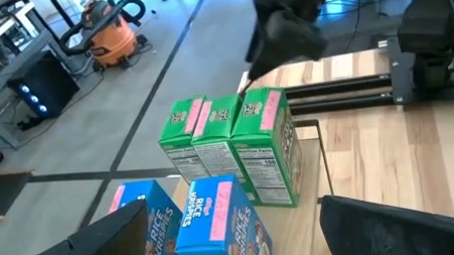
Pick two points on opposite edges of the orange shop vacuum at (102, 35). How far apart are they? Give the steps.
Physical size ≈ 64.4 cm
Edge pixels: (100, 0), (105, 67)
Size in the image = √((105 - 100)² + (67 - 0)²) = 67 px
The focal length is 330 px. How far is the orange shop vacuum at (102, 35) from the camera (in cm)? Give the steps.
Distance from the camera = focal length × physical size / size in the image = 330 × 64.4 / 67 = 317.2 cm
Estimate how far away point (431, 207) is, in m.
0.46
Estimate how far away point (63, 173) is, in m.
2.48
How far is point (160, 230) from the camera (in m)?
0.32
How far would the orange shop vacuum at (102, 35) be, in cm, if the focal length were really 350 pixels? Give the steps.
Distance from the camera = focal length × physical size / size in the image = 350 × 64.4 / 67 = 336.4 cm
